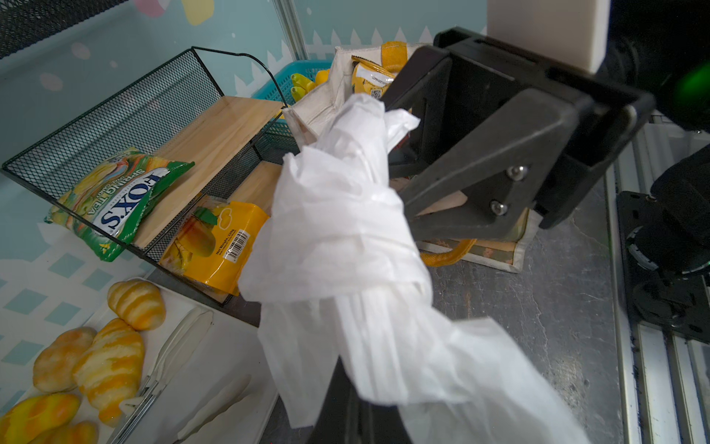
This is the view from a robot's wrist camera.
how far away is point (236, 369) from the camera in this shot 33.9 centimeters
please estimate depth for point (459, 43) 12.5 centimeters
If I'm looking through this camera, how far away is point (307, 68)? 68.2 centimeters
